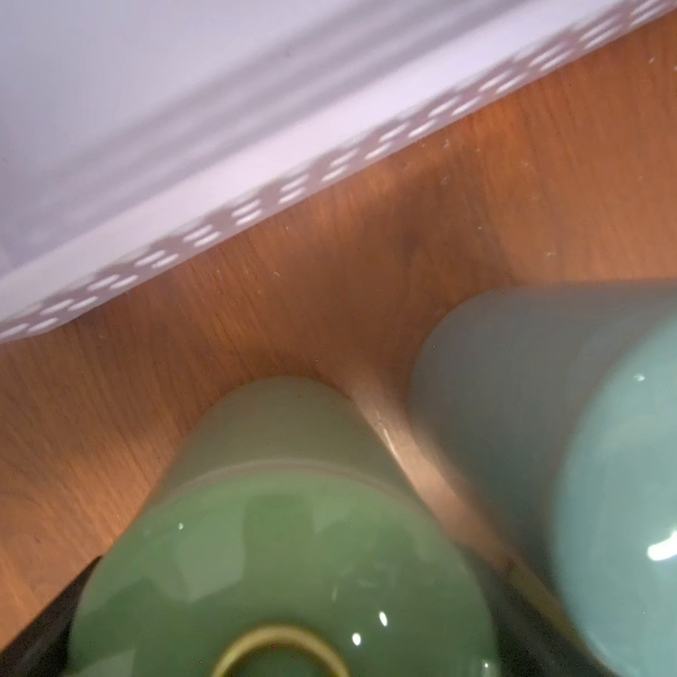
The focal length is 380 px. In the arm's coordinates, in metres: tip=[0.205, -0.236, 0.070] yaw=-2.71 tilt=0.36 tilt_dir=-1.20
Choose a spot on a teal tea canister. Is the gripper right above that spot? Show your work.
Teal tea canister: pixel (631, 412)
Spot straight below the gripper: (283, 463)
Error right in the image ≈ 0.055 m
Error up in the image ≈ 0.044 m
Image right, in the arm's axes = (cos(yaw), sin(yaw)) = (cos(-2.71), sin(-2.71)) = (-0.908, -0.418)
Image up, in the arm's axes = (-sin(yaw), cos(yaw)) = (0.418, -0.908)
Move = error right × image right + error up × image up = 0.055 × (-0.908, -0.418) + 0.044 × (0.418, -0.908) = (-0.032, -0.063) m
Target = tip + move = (0.205, -0.236) + (-0.032, -0.063) = (0.173, -0.299) m
Distance to move = √((-0.032)² + (-0.063)²) = 0.071 m
Lined up (within 0.02 m)? 0.071 ≥ 0.02, so no
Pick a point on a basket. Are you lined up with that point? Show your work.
Basket: pixel (3, 156)
Spot straight below the gripper: (283, 463)
Error right in the image ≈ -0.100 m
Error up in the image ≈ 0.110 m
Image right, in the arm's axes = (cos(yaw), sin(yaw)) = (cos(-2.71), sin(-2.71)) = (-0.908, -0.418)
Image up, in the arm's axes = (-sin(yaw), cos(yaw)) = (0.418, -0.908)
Move = error right × image right + error up × image up = -0.100 × (-0.908, -0.418) + 0.110 × (0.418, -0.908) = (0.137, -0.058) m
Target = tip + move = (0.205, -0.236) + (0.137, -0.058) = (0.342, -0.294) m
Distance to move = √(0.137² + (-0.058)²) = 0.149 m
Lined up (within 0.02 m)? 0.149 ≥ 0.02, so no
